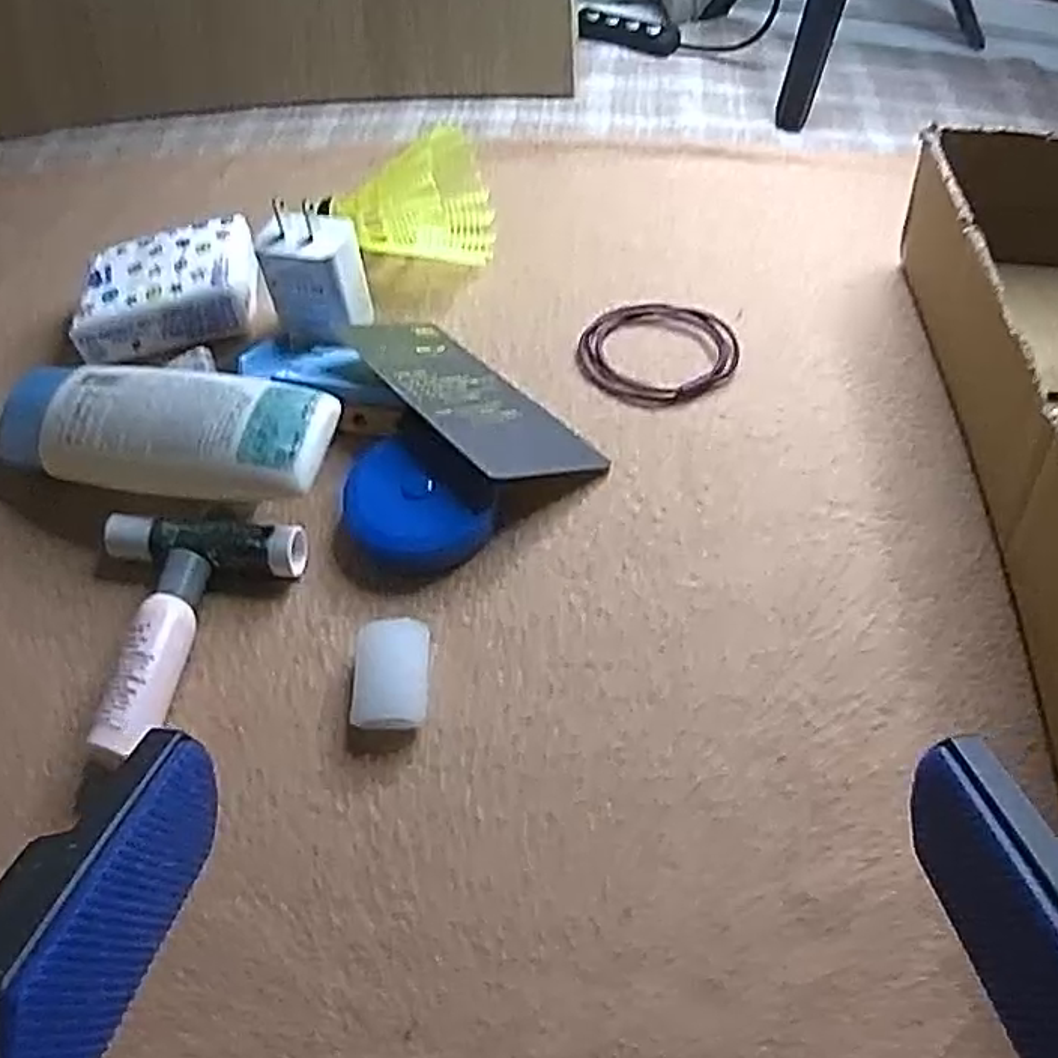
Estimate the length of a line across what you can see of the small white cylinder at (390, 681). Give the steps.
Real span ≈ 3.2 cm
Edges: (388, 730), (394, 619)
Span in the image = sqrt((394 - 388)^2 + (730 - 619)^2) = 111 px
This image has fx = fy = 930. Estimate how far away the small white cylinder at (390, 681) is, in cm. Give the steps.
Distance = focal length * real span / span in the image = 930 * 3.2 / 111 = 26.8 cm
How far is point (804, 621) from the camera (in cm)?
26.9
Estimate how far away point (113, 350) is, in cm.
34.8
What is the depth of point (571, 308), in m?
0.358
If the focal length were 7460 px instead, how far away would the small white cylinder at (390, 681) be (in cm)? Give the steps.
Distance = focal length * real span / span in the image = 7460 * 3.2 / 111 = 215.1 cm
